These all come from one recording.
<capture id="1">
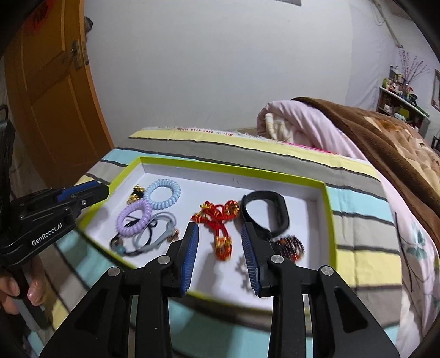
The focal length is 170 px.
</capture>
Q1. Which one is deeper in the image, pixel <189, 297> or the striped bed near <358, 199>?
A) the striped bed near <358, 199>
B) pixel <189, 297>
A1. A

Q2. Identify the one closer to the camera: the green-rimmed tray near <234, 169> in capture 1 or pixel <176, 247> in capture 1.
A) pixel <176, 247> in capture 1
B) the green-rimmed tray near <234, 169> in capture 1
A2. A

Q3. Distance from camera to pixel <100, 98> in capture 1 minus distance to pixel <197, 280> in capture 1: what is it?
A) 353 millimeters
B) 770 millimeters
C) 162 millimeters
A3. B

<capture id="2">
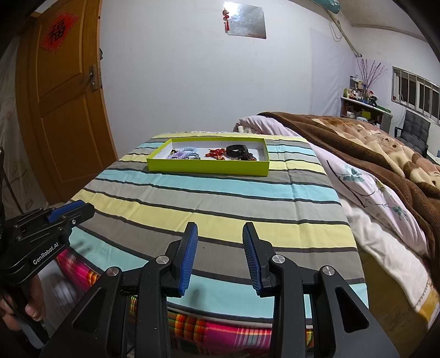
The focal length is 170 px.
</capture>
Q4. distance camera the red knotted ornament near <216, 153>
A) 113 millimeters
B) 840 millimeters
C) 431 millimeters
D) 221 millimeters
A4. C

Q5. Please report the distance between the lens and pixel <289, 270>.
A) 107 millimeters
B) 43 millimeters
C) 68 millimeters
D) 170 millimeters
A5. C

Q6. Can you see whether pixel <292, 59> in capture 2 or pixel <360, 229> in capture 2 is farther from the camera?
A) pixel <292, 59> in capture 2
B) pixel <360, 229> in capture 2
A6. A

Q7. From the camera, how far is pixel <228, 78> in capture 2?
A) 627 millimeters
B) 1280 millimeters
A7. B

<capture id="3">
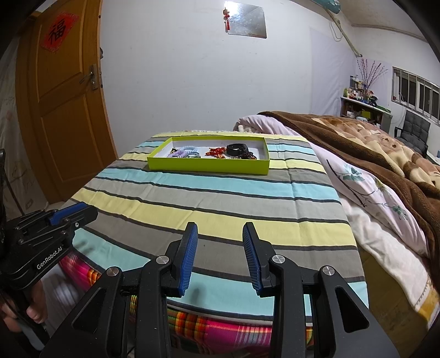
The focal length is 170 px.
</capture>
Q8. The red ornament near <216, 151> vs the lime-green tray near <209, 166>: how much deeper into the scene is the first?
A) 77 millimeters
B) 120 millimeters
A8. A

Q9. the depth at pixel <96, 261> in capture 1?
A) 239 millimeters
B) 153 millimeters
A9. B

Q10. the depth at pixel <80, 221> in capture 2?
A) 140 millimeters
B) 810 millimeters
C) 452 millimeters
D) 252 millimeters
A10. A

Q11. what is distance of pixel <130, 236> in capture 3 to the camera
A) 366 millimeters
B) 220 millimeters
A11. B

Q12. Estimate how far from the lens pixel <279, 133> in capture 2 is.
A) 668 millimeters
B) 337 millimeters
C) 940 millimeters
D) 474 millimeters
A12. A

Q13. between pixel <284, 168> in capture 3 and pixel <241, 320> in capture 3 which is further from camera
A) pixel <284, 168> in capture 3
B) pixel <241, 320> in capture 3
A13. A

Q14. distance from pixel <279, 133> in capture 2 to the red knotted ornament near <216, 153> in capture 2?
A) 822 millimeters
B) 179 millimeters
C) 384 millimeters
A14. C

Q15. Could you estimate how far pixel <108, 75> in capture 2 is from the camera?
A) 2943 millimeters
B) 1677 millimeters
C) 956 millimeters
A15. C

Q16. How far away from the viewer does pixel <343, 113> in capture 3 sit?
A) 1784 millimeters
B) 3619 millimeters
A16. A

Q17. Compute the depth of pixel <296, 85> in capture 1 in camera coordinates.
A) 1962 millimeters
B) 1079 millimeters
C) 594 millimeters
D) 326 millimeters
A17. B

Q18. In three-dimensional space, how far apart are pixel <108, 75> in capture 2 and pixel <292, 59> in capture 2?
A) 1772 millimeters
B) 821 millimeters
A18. A

